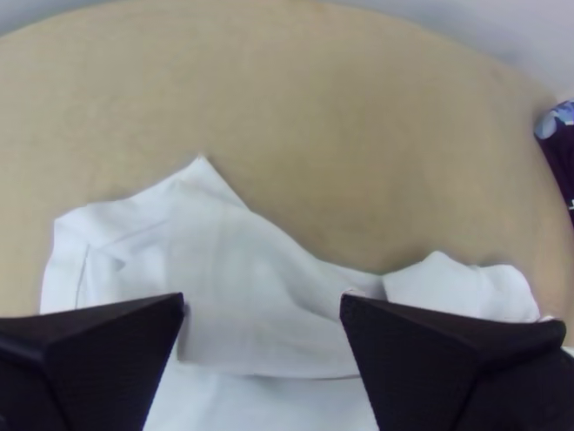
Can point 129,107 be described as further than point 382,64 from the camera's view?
No

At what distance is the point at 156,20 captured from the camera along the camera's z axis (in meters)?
0.208

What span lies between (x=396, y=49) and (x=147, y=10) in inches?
9.91

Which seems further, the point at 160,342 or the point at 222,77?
the point at 222,77

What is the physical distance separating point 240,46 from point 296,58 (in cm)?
4.8

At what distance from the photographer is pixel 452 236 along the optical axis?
0.779ft

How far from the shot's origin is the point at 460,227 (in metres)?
0.242

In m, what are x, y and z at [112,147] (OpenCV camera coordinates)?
(-0.119, -0.048, 0.178)

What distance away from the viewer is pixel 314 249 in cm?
20.0

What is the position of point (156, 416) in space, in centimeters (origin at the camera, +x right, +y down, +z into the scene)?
(-8.0, 12.8, 14.7)

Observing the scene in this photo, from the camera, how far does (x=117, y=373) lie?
60 millimetres

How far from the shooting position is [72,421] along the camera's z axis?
4.0 cm

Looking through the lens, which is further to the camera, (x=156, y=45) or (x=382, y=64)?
(x=382, y=64)

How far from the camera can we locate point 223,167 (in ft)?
0.643

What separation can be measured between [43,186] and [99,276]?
83 millimetres

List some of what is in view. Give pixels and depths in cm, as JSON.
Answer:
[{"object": "small peak", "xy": [202, 174], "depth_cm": 18.5}]

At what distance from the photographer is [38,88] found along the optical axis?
0.169m

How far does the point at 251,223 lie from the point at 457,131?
24.1 centimetres
